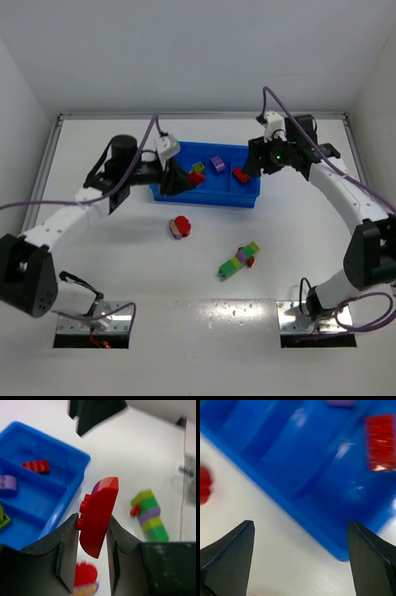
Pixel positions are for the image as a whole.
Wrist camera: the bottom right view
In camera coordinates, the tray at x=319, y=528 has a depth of 0.252 m.
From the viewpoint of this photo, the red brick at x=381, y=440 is 0.281 m away.
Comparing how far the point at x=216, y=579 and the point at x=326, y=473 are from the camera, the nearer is the point at x=216, y=579.
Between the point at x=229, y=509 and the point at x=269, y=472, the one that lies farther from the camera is the point at x=229, y=509.
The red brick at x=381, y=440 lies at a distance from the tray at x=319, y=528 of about 0.124 m.
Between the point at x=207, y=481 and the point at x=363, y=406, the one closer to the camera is the point at x=363, y=406.
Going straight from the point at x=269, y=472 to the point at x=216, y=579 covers 0.239 m.
